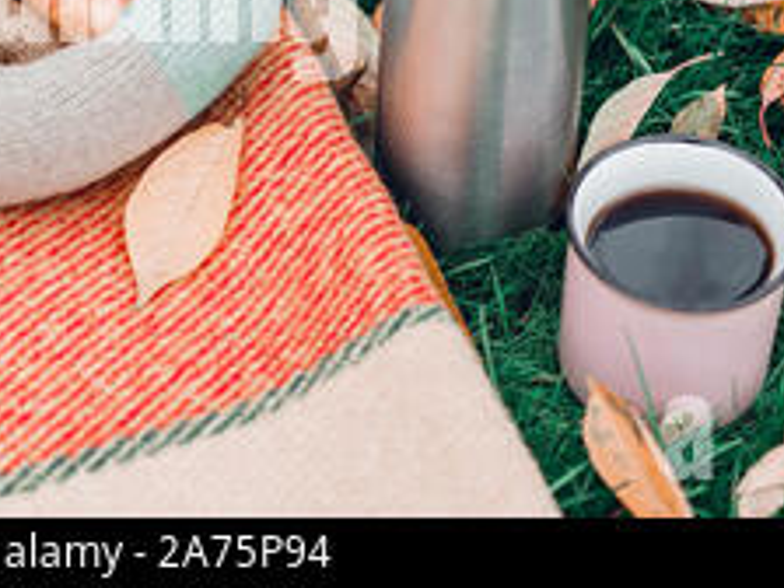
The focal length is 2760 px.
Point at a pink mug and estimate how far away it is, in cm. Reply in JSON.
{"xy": [659, 330], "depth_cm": 106.3}
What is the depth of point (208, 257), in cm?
113.1
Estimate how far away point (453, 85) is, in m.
1.118
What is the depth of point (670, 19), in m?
1.267
